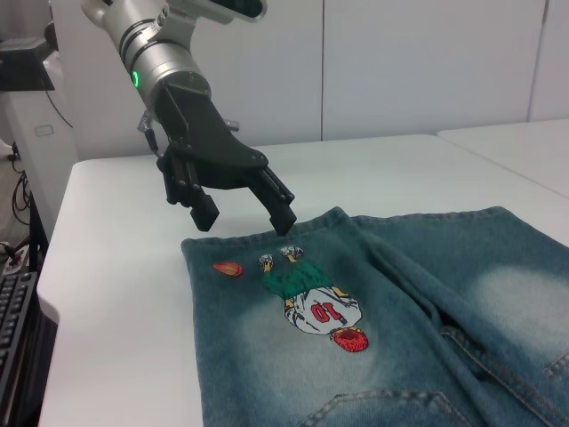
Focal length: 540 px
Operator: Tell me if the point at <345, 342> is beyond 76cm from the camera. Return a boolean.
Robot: false
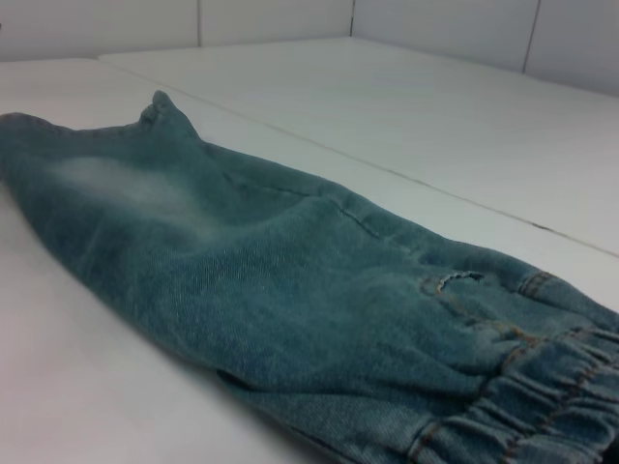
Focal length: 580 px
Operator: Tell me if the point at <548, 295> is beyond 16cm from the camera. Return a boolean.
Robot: true
